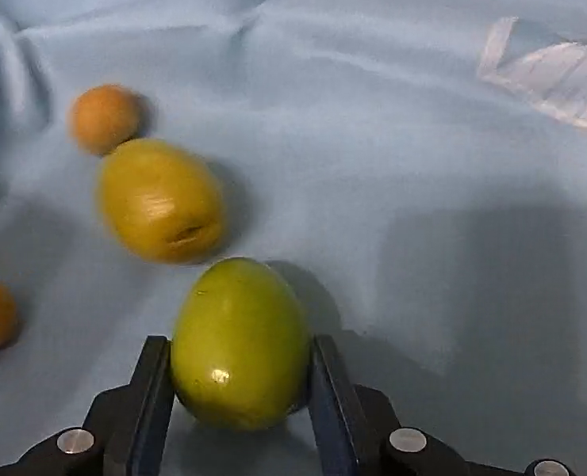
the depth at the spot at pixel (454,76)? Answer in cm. The camera is 14.7 centimetres from the spot at pixel (454,76).
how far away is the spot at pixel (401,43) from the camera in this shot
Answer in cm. That's 14.9 centimetres.
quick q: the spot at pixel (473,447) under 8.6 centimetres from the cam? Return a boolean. False
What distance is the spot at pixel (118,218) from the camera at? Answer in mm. Its depth is about 134 millimetres.
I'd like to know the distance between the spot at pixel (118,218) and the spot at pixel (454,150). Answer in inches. Looks like 4.2 inches.
